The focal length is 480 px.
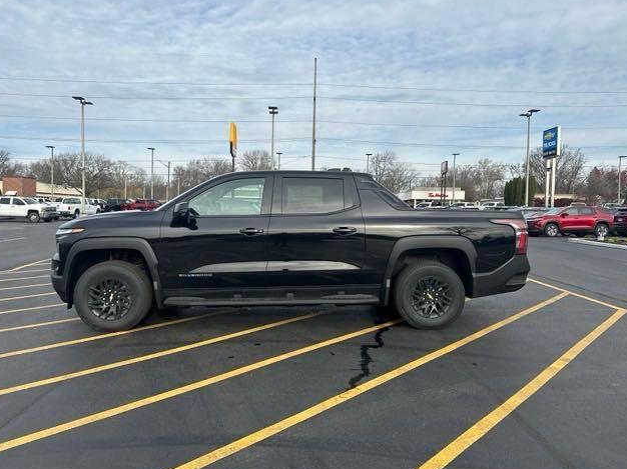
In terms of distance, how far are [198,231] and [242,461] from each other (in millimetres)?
2901

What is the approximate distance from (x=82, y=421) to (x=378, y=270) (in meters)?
3.31

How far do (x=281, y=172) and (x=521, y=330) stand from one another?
137 inches

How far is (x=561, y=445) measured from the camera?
10.2ft

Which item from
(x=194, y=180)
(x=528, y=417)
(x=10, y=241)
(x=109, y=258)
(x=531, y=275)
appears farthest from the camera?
(x=194, y=180)

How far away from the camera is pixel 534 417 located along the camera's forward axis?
3.51 meters

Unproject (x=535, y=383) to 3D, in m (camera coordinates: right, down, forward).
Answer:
(1.92, 1.29, 4.13)

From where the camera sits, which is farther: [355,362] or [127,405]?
[355,362]

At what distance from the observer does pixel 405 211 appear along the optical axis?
18.4 ft

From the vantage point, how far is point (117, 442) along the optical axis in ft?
10.2

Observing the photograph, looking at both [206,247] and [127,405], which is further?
[206,247]

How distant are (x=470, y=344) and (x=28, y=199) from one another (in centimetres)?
3725

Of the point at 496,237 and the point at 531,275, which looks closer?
the point at 496,237

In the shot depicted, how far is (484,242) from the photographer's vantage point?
5664mm

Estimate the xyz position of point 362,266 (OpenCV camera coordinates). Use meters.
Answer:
(0.56, 0.37, 5.48)

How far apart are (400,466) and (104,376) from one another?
9.03 ft

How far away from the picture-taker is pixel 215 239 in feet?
17.4

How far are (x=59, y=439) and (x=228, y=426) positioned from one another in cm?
110

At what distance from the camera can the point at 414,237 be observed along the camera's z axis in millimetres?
5522

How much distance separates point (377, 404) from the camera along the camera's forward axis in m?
3.71

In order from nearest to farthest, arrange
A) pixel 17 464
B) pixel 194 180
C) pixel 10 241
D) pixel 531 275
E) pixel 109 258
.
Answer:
pixel 17 464 < pixel 109 258 < pixel 531 275 < pixel 10 241 < pixel 194 180

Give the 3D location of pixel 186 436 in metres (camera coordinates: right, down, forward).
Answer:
(-0.85, 1.36, 3.21)

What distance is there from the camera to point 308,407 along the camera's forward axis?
3645mm
